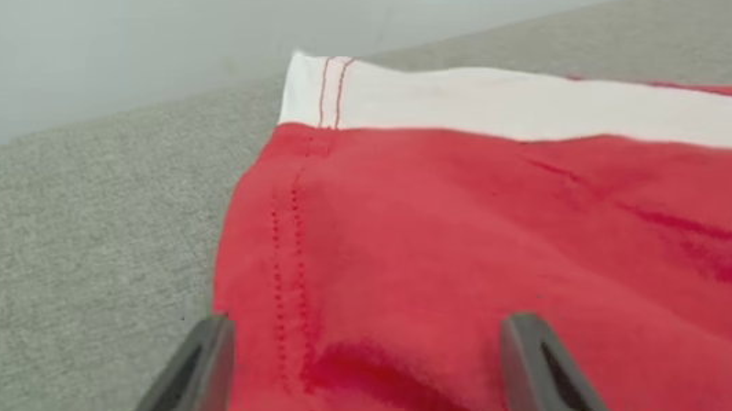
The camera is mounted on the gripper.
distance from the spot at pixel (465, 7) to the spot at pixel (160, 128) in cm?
28.7 centimetres
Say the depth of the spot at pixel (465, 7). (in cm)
45.1 centimetres
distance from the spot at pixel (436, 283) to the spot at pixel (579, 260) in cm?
3.5 centimetres
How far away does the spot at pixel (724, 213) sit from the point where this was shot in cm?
14.2 centimetres
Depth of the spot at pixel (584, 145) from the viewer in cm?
16.0 centimetres
